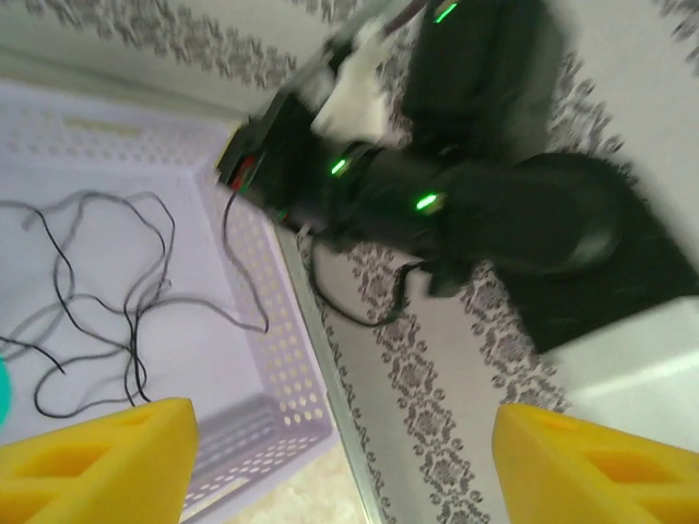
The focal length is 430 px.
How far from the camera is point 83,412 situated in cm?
33.0

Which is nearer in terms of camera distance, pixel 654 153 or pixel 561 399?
pixel 654 153

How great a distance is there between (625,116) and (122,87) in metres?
0.525

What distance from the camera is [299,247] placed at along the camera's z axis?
2.037 feet

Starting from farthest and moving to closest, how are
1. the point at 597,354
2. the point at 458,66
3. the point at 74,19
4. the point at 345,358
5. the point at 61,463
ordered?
1. the point at 345,358
2. the point at 74,19
3. the point at 458,66
4. the point at 597,354
5. the point at 61,463

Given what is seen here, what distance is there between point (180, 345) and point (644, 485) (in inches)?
15.80

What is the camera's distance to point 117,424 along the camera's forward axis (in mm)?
78

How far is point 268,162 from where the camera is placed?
0.235 metres

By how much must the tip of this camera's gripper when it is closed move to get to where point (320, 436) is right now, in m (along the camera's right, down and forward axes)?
(-0.021, 0.122, 0.299)

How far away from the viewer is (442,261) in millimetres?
183

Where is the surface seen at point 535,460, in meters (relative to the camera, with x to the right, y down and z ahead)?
(0.035, 0.035, 0.076)

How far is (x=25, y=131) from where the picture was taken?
336mm

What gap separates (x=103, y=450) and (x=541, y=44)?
7.83 inches

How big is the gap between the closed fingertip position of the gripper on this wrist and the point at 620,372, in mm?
94

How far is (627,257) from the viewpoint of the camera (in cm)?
13.1

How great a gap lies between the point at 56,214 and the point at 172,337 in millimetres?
147

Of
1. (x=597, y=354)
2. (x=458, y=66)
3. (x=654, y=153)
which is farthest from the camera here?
(x=654, y=153)

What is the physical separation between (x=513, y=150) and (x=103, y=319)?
0.346 meters

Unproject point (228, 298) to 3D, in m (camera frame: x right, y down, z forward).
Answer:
(-0.123, 0.036, 0.467)

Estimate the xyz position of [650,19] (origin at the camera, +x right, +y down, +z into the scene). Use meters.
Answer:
(0.263, -0.211, 0.363)

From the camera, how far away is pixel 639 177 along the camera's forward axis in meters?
0.375

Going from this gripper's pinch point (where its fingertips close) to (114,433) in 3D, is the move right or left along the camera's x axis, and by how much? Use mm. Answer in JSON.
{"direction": "left", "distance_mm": 41}

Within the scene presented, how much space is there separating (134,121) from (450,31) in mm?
303

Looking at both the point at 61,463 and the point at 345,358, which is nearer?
the point at 61,463

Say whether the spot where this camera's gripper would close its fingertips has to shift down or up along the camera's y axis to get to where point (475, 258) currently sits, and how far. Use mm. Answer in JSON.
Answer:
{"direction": "up", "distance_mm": 37}

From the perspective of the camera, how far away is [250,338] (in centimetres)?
46.6
